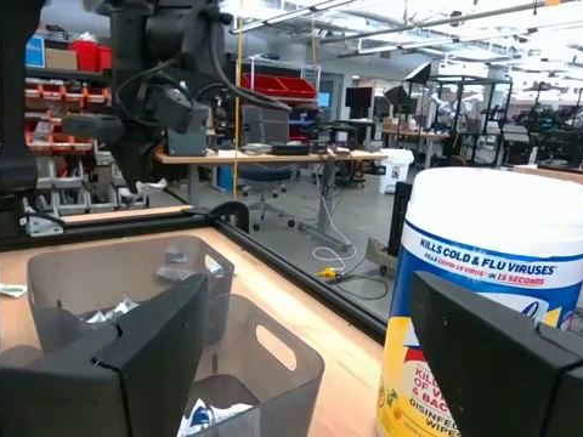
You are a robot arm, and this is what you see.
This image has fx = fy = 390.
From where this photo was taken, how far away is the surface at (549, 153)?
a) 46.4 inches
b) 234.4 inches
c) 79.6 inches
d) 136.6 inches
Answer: d) 136.6 inches
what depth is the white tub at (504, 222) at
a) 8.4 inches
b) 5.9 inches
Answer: a) 8.4 inches
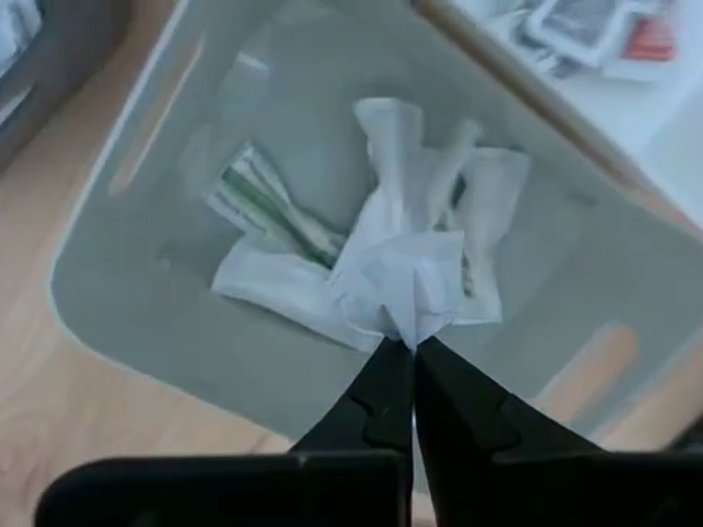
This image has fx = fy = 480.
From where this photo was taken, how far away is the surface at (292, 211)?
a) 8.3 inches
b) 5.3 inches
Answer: a) 8.3 inches
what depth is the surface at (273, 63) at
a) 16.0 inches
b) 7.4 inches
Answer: b) 7.4 inches
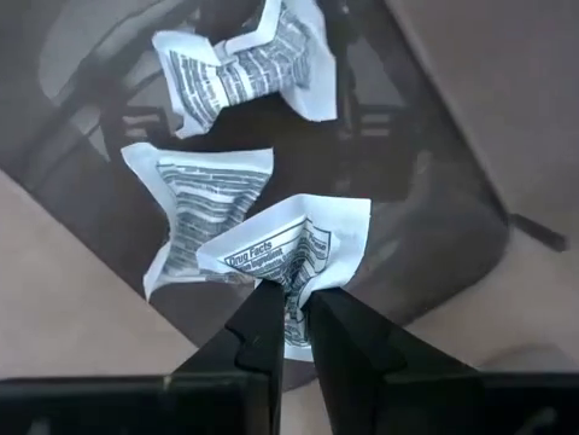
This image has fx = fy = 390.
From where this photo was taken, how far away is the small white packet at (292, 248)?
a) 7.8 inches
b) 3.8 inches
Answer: b) 3.8 inches
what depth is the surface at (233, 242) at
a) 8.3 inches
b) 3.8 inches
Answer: b) 3.8 inches
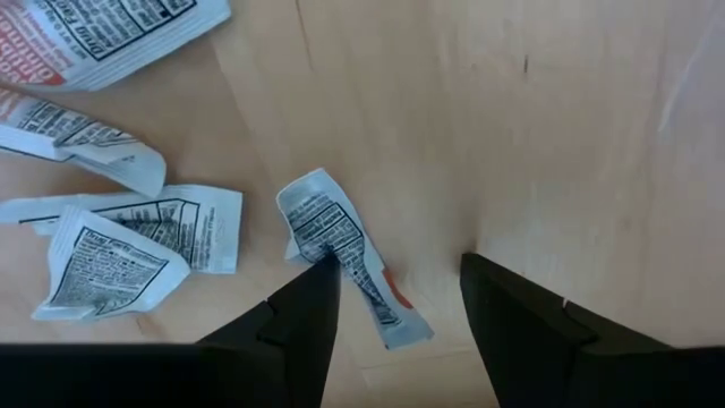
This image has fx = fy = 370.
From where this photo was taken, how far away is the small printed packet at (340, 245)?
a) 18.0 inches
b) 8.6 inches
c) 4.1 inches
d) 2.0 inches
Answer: c) 4.1 inches
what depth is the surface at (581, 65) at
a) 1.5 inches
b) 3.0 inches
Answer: b) 3.0 inches
